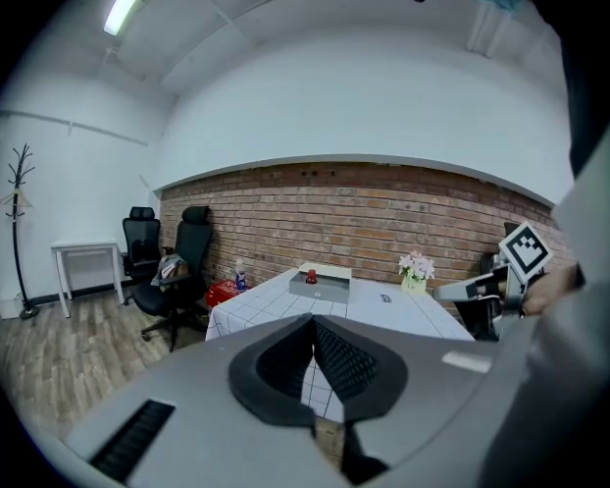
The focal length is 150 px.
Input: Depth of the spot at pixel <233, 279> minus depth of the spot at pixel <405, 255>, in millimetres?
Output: 434 mm
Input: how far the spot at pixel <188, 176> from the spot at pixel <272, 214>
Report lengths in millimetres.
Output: 1019 mm
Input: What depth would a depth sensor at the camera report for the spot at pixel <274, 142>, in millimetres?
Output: 815 mm
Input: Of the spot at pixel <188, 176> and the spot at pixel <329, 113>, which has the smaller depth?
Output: the spot at pixel <329, 113>
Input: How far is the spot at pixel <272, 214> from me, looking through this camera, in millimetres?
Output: 1002 mm
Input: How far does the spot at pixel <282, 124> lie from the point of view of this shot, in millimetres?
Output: 788 mm
